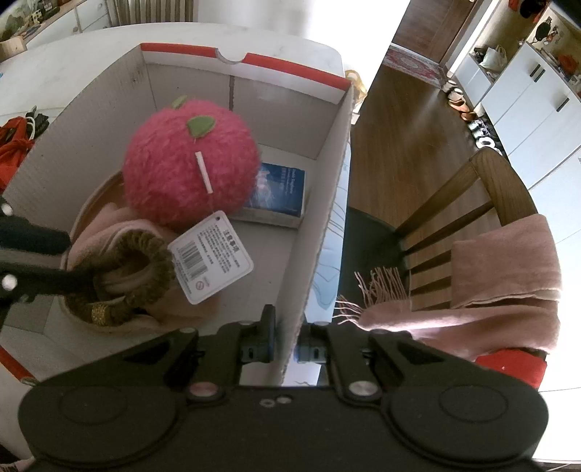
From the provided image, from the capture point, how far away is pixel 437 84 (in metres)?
1.831

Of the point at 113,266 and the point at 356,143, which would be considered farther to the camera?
the point at 356,143

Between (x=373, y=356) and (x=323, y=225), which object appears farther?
(x=323, y=225)

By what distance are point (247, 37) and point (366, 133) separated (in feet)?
3.743

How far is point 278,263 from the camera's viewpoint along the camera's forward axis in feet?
0.738

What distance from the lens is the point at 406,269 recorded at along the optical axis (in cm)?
59.6

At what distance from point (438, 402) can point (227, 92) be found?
26.2cm

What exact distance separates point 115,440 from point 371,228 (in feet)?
2.067

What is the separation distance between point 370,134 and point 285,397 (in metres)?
1.538

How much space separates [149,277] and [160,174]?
5.8 centimetres

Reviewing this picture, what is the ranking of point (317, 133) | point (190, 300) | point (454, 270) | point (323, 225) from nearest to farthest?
point (323, 225) → point (190, 300) → point (317, 133) → point (454, 270)

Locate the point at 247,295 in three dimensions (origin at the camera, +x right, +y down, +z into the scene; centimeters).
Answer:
(-3.0, 3.7, 21.2)

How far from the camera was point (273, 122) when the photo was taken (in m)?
0.240

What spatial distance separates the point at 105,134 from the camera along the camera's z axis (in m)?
0.194

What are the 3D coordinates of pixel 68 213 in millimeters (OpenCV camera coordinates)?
(-190, -30, 180)

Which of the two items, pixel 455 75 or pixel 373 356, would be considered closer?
pixel 373 356

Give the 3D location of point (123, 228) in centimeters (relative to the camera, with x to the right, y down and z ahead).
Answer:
(-9.4, -1.1, 13.7)

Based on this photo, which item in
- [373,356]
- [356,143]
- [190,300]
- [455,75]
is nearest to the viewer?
[373,356]

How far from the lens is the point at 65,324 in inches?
6.80

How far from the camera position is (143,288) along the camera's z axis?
0.133m

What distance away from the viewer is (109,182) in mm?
195

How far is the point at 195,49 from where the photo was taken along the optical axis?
0.177 meters

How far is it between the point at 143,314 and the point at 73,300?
0.171 feet
